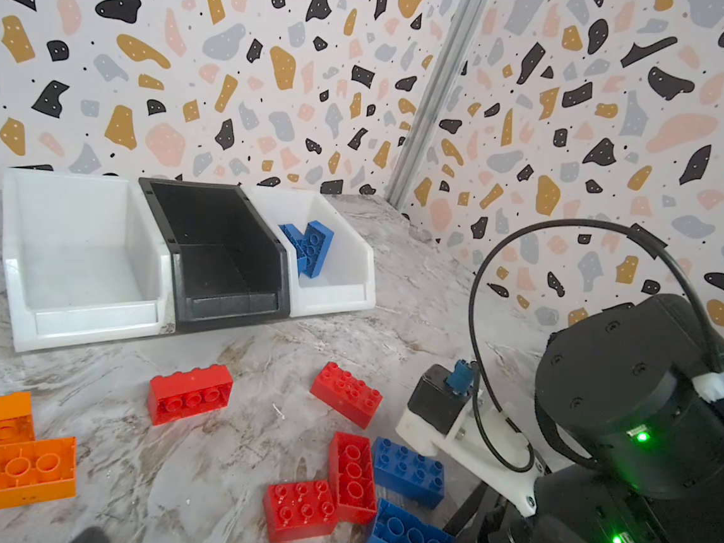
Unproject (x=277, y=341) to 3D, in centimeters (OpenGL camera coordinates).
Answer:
(-9.3, -7.3, -44.7)

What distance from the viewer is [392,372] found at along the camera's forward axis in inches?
18.98

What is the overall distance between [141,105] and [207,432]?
0.436m

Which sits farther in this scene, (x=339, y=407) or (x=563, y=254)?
(x=563, y=254)

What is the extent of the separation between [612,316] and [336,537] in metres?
0.235

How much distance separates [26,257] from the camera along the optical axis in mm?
400

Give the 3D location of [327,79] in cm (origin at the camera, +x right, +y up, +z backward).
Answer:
(-6.1, 29.1, -72.5)

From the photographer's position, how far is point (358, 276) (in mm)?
513

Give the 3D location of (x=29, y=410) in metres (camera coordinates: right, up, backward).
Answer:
(-0.223, -0.086, -0.256)

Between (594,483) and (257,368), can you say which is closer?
(594,483)

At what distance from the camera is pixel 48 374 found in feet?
1.034

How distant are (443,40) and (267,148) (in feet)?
1.259

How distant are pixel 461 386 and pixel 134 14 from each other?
54.0 cm

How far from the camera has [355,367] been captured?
463 millimetres

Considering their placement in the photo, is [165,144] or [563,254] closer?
[165,144]

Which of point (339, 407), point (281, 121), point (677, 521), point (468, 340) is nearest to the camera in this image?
point (677, 521)

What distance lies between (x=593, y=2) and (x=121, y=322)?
77.6cm

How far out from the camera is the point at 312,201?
1.971 feet

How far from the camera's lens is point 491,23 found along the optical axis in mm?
812

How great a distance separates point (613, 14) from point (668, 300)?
2.154 feet

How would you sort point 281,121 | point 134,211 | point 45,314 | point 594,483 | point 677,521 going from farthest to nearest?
point 281,121
point 134,211
point 45,314
point 594,483
point 677,521

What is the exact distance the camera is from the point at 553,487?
24.6cm

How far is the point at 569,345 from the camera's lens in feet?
0.701
